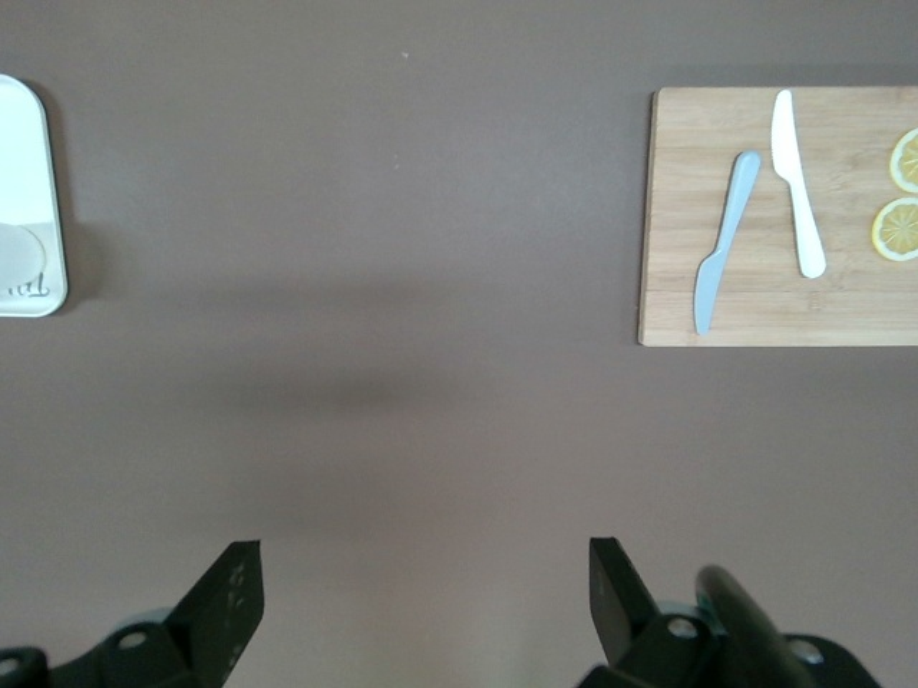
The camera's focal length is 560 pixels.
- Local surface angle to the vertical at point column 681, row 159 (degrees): 89
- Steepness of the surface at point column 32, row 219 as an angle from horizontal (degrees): 1
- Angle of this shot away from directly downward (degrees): 11
